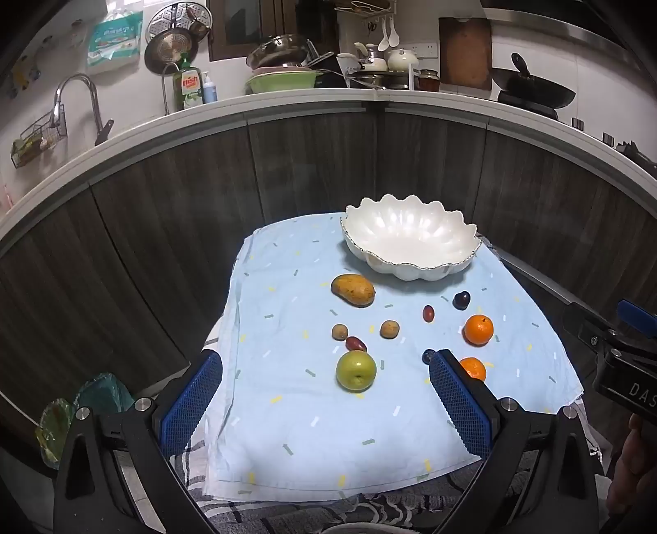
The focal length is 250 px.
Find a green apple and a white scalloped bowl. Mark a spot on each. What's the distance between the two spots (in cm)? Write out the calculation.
Green apple: at (357, 368), depth ≈ 26.6 cm
White scalloped bowl: at (409, 240), depth ≈ 53.0 cm
Difference across the image ≈ 23.9 cm
Depth difference = 53.0 − 26.6 = 26.4 cm
Total distance = √(difference across the image² + depth difference²) = √(23.9² + 26.4²) = 35.6 cm
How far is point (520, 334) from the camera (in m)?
0.309
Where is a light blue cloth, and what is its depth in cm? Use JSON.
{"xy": [295, 438], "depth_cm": 23.9}
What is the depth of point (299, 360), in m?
0.325
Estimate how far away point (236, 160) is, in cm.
53.1
